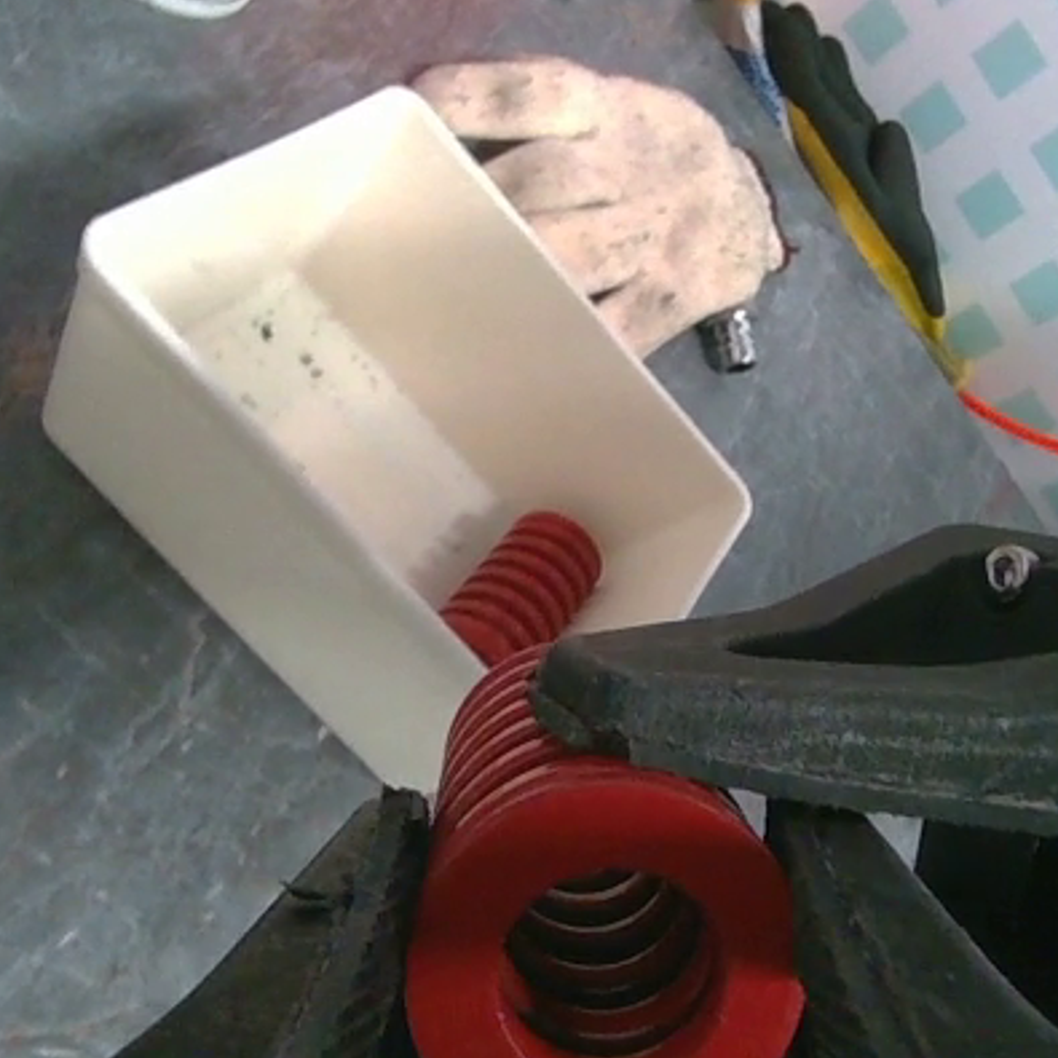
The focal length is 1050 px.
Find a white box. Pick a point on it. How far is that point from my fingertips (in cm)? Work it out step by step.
Where the fingertips would meet: at (623, 892), depth ≈ 9.5 cm
White box: at (336, 368), depth ≈ 30.4 cm
Forward = object depth − fingertip depth = 30.4 − 9.5 = 20.9 cm
Right of the fingertips ≈ -8.2 cm
Down from the fingertips ≈ -7.9 cm
Straight-line distance = √(forward² + right² + down²) = √(20.9² + (-8.2)² + (-7.9)²) = 23.8 cm
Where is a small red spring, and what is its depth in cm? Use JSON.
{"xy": [603, 976], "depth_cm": 8.8}
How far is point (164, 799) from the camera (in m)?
0.230
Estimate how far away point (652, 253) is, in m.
0.402
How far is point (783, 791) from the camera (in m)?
0.081
